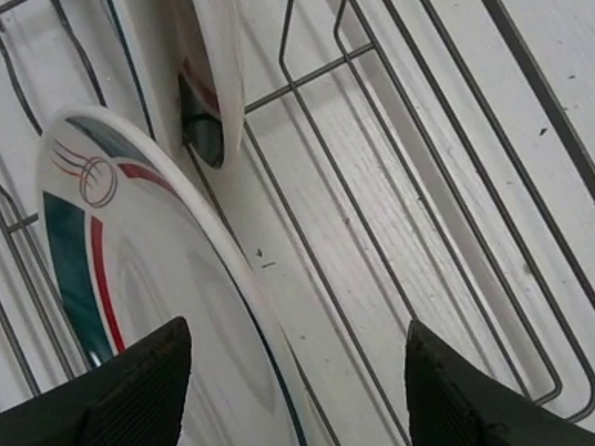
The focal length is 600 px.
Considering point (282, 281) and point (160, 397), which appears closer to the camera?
point (160, 397)

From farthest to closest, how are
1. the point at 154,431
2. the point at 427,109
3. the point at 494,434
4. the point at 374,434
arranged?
the point at 427,109
the point at 374,434
the point at 154,431
the point at 494,434

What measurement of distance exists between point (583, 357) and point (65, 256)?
0.258 m

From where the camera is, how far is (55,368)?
31.7 cm

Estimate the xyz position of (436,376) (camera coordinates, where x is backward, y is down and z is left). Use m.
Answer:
(-0.106, 0.028, -0.025)

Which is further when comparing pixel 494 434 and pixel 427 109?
pixel 427 109

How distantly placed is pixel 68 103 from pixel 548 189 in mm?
263

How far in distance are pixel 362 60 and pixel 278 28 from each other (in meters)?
0.050

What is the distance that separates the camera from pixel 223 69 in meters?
0.186

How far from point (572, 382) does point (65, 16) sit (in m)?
0.337

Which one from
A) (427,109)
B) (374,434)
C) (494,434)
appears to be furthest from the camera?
(427,109)

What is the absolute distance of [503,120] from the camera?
0.318 m

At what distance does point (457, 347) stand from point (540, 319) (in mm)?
45

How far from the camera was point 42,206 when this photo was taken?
0.267 meters

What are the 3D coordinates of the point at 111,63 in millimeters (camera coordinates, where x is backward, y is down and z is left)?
(-341, -87, 102)

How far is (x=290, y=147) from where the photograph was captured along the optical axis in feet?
1.066

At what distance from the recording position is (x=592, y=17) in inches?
12.72

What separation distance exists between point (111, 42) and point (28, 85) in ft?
0.170

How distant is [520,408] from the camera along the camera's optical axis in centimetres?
8.9

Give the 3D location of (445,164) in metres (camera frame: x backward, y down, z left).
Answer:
(-0.317, -0.030, -0.078)

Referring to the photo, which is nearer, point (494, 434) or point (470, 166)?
point (494, 434)

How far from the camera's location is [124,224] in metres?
0.248

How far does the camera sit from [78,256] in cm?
27.7
